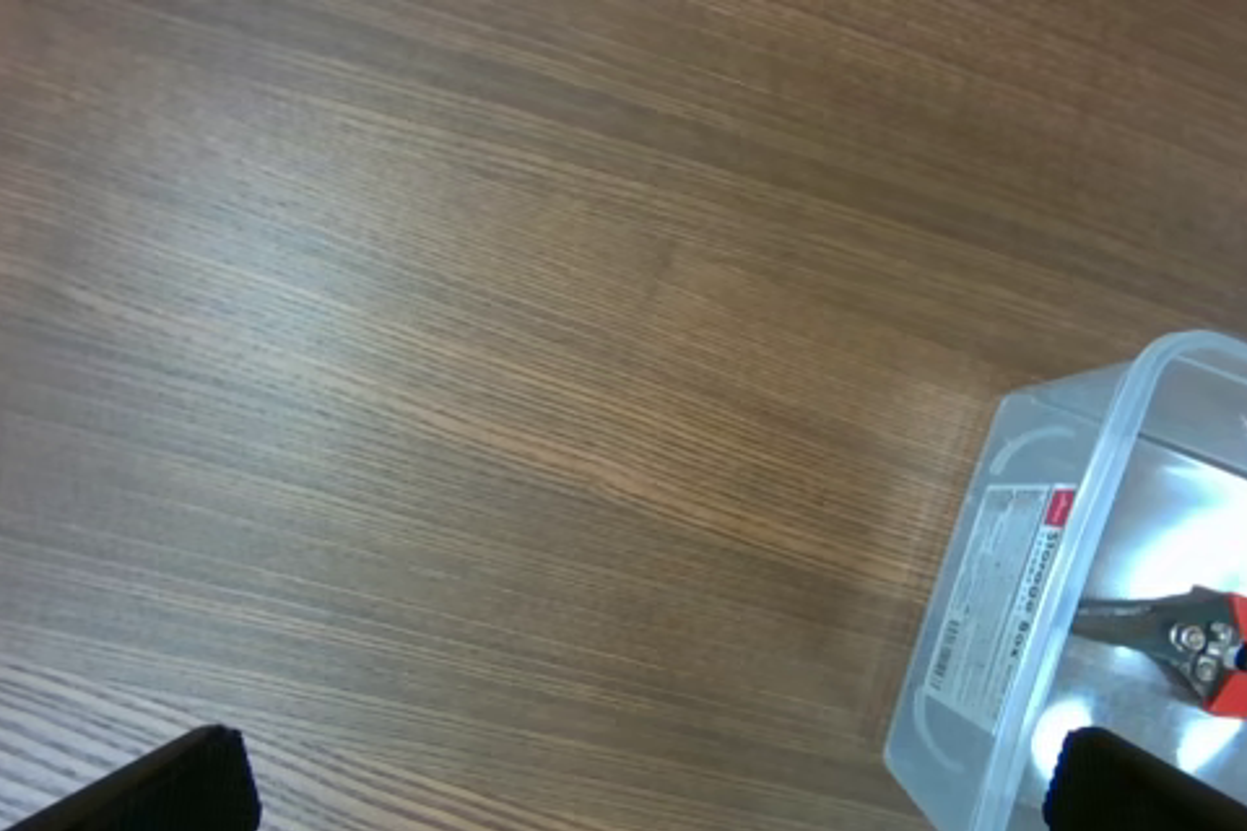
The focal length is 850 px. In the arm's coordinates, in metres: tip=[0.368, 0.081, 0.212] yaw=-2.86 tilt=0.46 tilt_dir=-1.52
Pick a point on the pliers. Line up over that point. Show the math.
Pliers: pixel (1209, 632)
Where the gripper would land: (588, 552)
Gap right in the image ~ 0.254 m
Gap up in the image ~ -0.033 m
Image right, in the arm's axes = (cos(yaw), sin(yaw)) = (cos(-2.86), sin(-2.86)) = (-0.961, -0.278)
Image up, in the arm's axes = (-sin(yaw), cos(yaw)) = (0.278, -0.961)
Move = gap right * image right + gap up * image up = 0.254 * (-0.961, -0.278) + (-0.033) * (0.278, -0.961) = (-0.253, -0.039) m
Goal = tip + move = (0.368, 0.081) + (-0.253, -0.039) = (0.115, 0.042) m
Length of the move = sqrt((-0.253)**2 + (-0.039)**2) = 0.256 m
Already lined up (within 0.02 m)? 0.256 >= 0.02, so no
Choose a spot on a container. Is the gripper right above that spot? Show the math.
Container: pixel (1196, 466)
Where the gripper would land: (588, 552)
Gap right in the image ~ 0.256 m
Gap up in the image ~ 0.035 m
Image right, in the arm's axes = (cos(yaw), sin(yaw)) = (cos(-2.86), sin(-2.86)) = (-0.961, -0.278)
Image up, in the arm's axes = (-sin(yaw), cos(yaw)) = (0.278, -0.961)
Move = gap right * image right + gap up * image up = 0.256 * (-0.961, -0.278) + 0.035 * (0.278, -0.961) = (-0.236, -0.105) m
Goal = tip + move = (0.368, 0.081) + (-0.236, -0.105) = (0.132, -0.024) m
Length of the move = sqrt((-0.236)**2 + (-0.105)**2) = 0.258 m
Lined up (within 0.02 m)? 0.258 >= 0.02, so no
